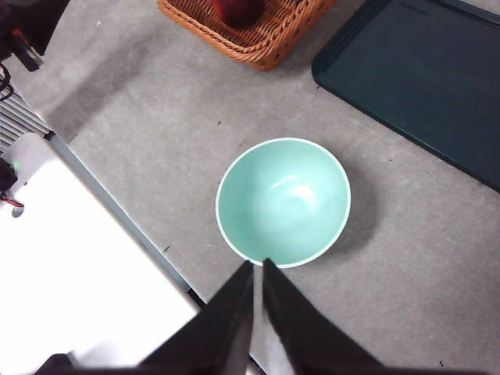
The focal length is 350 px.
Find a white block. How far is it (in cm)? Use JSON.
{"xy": [69, 265], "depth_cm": 40.6}
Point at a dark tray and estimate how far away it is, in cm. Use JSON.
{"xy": [422, 77], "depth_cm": 36.5}
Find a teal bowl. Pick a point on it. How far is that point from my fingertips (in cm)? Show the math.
Where the fingertips would meet: pixel (259, 271), depth ≈ 12.3 cm
Teal bowl: pixel (283, 201), depth ≈ 36.0 cm
Forward = object depth − fingertip depth = 36.0 − 12.3 = 23.7 cm
Right of the fingertips ≈ 2.7 cm
Down from the fingertips ≈ -1.5 cm
Straight-line distance = √(forward² + right² + down²) = √(23.7² + 2.7² + (-1.5)²) = 23.9 cm
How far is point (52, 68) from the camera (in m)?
0.542
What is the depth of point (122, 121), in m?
0.464
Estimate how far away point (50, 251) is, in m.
0.420
